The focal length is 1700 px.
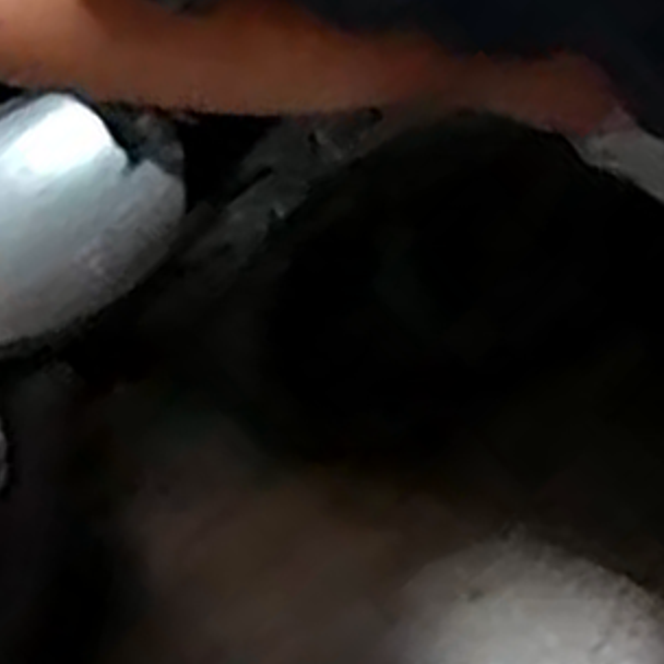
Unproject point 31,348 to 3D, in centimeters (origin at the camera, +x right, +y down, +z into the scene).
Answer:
(-11.0, 0.6, 61.4)

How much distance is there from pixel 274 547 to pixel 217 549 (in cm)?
2.2

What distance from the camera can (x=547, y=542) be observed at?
0.65 metres

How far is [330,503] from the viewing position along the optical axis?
2.155ft

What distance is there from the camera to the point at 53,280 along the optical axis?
618 millimetres

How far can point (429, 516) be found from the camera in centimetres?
64.9

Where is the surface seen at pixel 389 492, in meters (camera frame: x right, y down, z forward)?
(0.022, 0.062, 0.656)

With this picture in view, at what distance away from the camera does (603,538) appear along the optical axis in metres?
0.65

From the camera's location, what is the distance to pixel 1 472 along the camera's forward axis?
659 mm

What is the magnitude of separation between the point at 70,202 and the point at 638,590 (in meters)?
0.26

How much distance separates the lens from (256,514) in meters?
0.65

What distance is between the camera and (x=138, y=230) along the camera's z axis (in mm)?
632

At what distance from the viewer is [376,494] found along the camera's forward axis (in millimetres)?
657

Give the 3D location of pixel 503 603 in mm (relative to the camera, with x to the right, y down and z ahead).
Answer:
(64, 101, 639)
